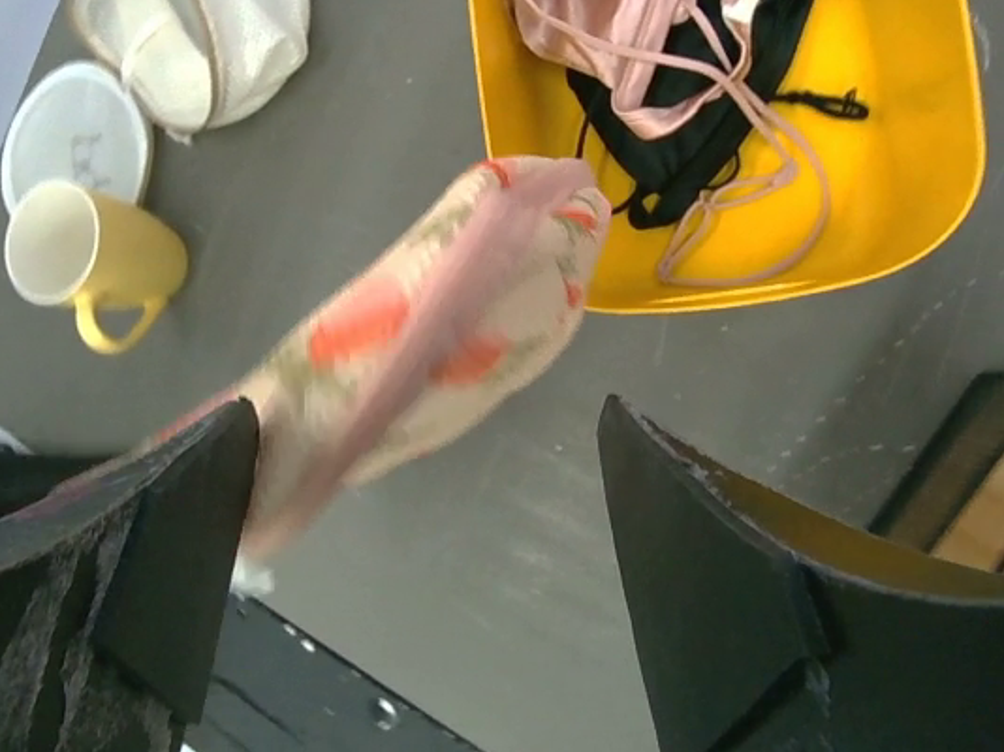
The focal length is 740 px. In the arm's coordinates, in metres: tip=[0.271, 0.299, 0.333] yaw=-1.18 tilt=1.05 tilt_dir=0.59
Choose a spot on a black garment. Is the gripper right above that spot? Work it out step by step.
Black garment: at (675, 166)
Going straight down, the gripper lands at: (610, 420)
Error right in the picture ≈ 0.045 m
Error up in the picture ≈ 0.145 m
Picture right, in the arm's axes = (cos(yaw), sin(yaw)) = (cos(-1.18), sin(-1.18)) = (0.381, -0.925)
Picture up, in the arm's axes = (-sin(yaw), cos(yaw)) = (0.925, 0.381)
Move = error right × picture right + error up × picture up = 0.045 × (0.381, -0.925) + 0.145 × (0.925, 0.381) = (0.151, 0.014) m
New position = tip + move = (0.271, 0.299) + (0.151, 0.014) = (0.422, 0.313) m
Distance to move = √(0.151² + 0.014²) = 0.152 m
Lined up (within 0.02 m)? 0.152 ≥ 0.02, so no
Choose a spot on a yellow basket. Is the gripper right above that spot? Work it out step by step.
Yellow basket: at (888, 27)
Going straight down, the gripper lands at: (610, 420)
Error right in the picture ≈ 0.155 m
Error up in the picture ≈ 0.201 m
Picture right, in the arm's axes = (cos(yaw), sin(yaw)) = (cos(-1.18), sin(-1.18)) = (0.381, -0.925)
Picture up, in the arm's axes = (-sin(yaw), cos(yaw)) = (0.925, 0.381)
Move = error right × picture right + error up × picture up = 0.155 × (0.381, -0.925) + 0.201 × (0.925, 0.381) = (0.245, -0.067) m
New position = tip + move = (0.271, 0.299) + (0.245, -0.067) = (0.516, 0.232) m
Distance to move = √(0.245² + (-0.067)²) = 0.254 m
Lined up (within 0.02 m)? 0.254 ≥ 0.02, so no
